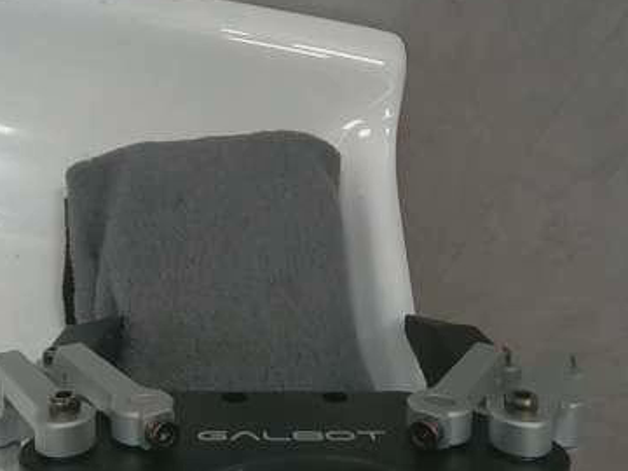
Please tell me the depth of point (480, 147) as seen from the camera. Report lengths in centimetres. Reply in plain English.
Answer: Roughly 35.2 centimetres.
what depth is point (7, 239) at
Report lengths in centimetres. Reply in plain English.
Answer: I'd estimate 25.4 centimetres.
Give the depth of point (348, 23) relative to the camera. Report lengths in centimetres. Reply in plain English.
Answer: It's about 29.0 centimetres away.
